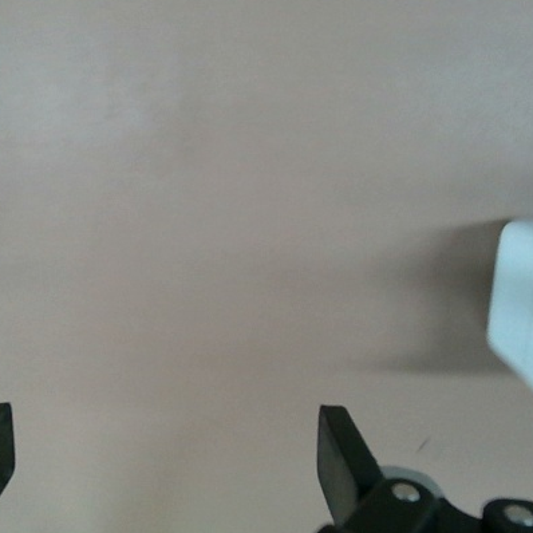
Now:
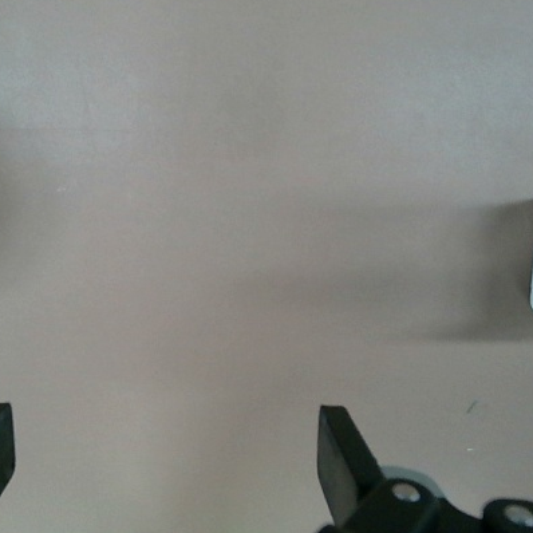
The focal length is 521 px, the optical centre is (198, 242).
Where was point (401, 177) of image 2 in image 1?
[341, 194]
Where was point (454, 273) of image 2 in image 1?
[402, 300]
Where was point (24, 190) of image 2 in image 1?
out of view
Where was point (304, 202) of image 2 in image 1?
[236, 220]
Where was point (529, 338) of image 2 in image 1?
[488, 372]
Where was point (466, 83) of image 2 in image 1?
[414, 91]
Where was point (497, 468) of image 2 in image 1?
hidden
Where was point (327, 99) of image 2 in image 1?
[258, 110]
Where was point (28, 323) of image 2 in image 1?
out of view
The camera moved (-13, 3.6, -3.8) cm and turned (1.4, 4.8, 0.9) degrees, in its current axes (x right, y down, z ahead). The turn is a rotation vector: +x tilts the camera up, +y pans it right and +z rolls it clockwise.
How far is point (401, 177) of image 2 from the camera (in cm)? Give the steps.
Same point in image 1: (341, 194)
Lens distortion: small
Without the rotation = (341, 194) rotated by (-1.4, -4.8, -0.9) degrees = (294, 206)
Shift in x = 294 − 401 = -107 px
Pixels from centre = 294 − 198 = 96 px
Depth = (focal length × move right − pixels from centre × move ahead) / shift = (521 × (-13) − 96 × (-3.8)) / (-107) = (-6773 − (-364.8)) / (-107) = -6408.2 / (-107) = 59.9 cm
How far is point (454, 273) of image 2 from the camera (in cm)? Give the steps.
Same point in image 1: (402, 300)
Lens distortion: small
Without the rotation = (402, 300) rotated by (-1.4, -4.8, -0.9) degrees = (355, 308)
Shift in x = 355 − 454 = -99 px
Pixels from centre = 355 − 198 = 157 px
Depth = (focal length × move right − pixels from centre × move ahead) / shift = (521 × (-13) − 157 × (-3.8)) / (-99) = (-6773 − (-596.6)) / (-99) = -6176.4 / (-99) = 62.4 cm
